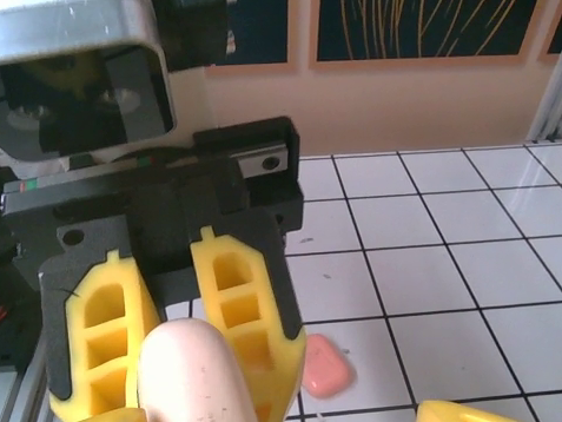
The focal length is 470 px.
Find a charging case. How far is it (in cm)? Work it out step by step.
Location: (326, 367)
Endpoints: (326, 397), (332, 342)
Span in the image = sqrt((332 - 326)**2 + (397 - 342)**2) = 55 px
Actual span ~ 5.1 cm
Distance from the camera = focal length * actual span / span in the image = 470 * 5.1 / 55 = 43.6 cm
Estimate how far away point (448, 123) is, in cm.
75.9
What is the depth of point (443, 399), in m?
0.41
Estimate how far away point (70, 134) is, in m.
0.10
